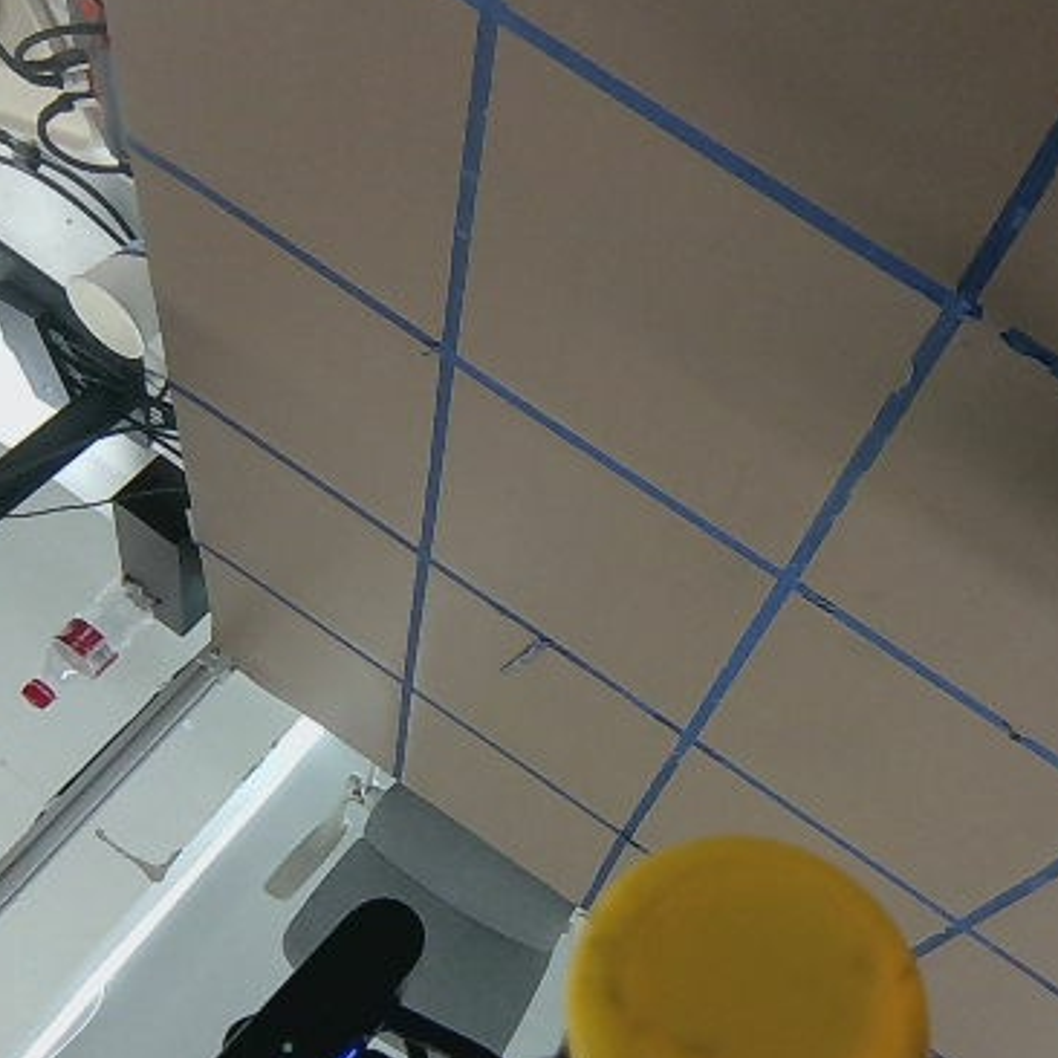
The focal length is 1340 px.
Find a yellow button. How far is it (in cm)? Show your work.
Location: (744, 987)
Endpoints: (568, 1021), (926, 1021)
Size in the image = 926 − 568 = 358 px
Actual size ≈ 3.9 cm
Depth = focal length × actual size ÷ size in the image = 1340 × 3.9 ÷ 358 = 14.6 cm
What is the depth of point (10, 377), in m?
1.342
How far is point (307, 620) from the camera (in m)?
1.186
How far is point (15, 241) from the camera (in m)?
1.131
